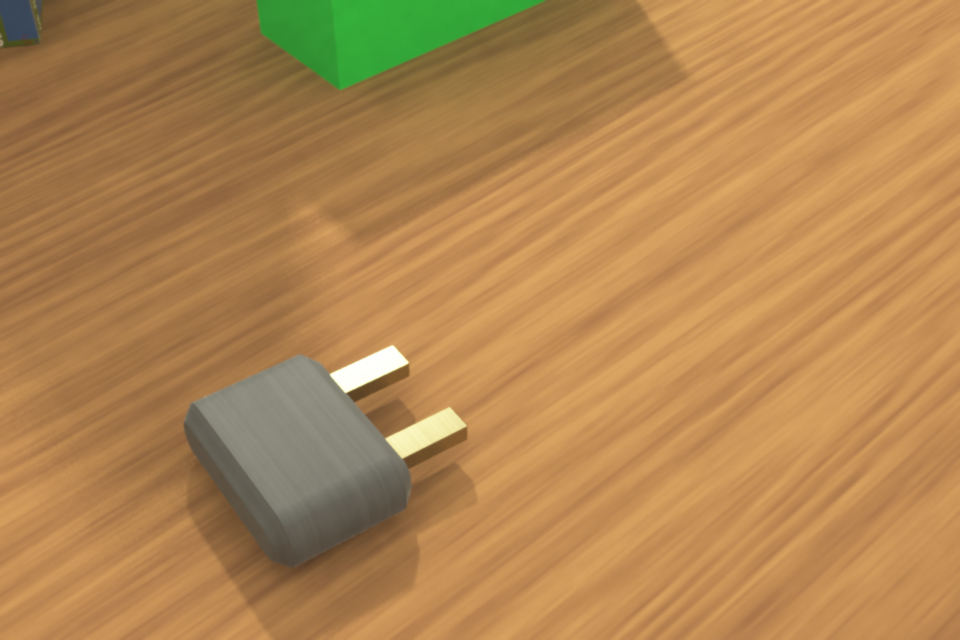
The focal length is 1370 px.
Along the camera's viewing axis, the charger at pixel (312, 452) is 262 mm out.
The surface at (316, 534) sits 253 mm from the camera.
Measured from the camera, the surface at (385, 32) sits behind the surface at (295, 343) by 75 mm.
Of the surface at (378, 504) and the surface at (572, 250), the more distant from the viewpoint is the surface at (572, 250).
